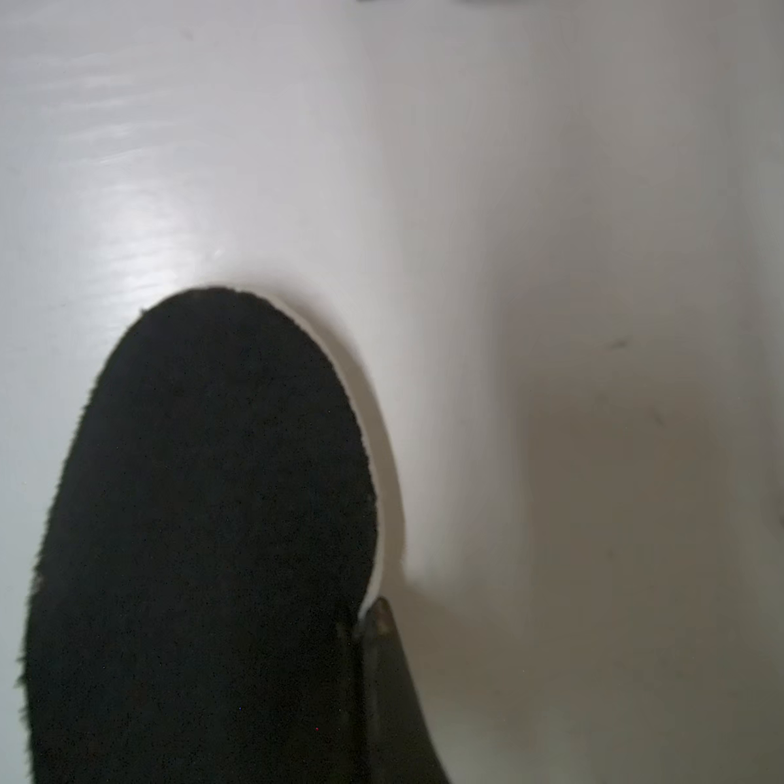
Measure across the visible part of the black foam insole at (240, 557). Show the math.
Real size ≈ 6.8 cm
Edges: (49, 519), (367, 583)
Size in pixels = √((367 − 49)² + (583 − 519)²) = 324 px
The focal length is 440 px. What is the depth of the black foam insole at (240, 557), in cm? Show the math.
Depth = focal length × real size ÷ size in pixels = 440 × 6.8 ÷ 324 = 9.2 cm
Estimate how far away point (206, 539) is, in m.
0.091
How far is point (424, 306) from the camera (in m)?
0.097
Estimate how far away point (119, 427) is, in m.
0.091
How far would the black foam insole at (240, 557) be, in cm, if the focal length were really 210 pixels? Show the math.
Depth = focal length × real size ÷ size in pixels = 210 × 6.8 ÷ 324 = 4.4 cm
